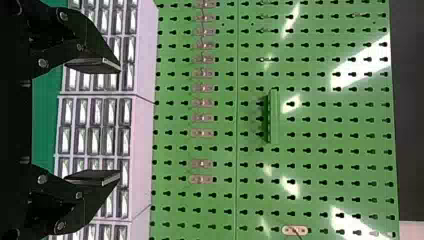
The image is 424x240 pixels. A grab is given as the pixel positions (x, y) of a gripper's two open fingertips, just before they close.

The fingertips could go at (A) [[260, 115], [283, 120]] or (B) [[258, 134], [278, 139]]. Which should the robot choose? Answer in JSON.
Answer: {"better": "A", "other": "off_balance"}

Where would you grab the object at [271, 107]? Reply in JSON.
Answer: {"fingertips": [[264, 117], [280, 117]]}

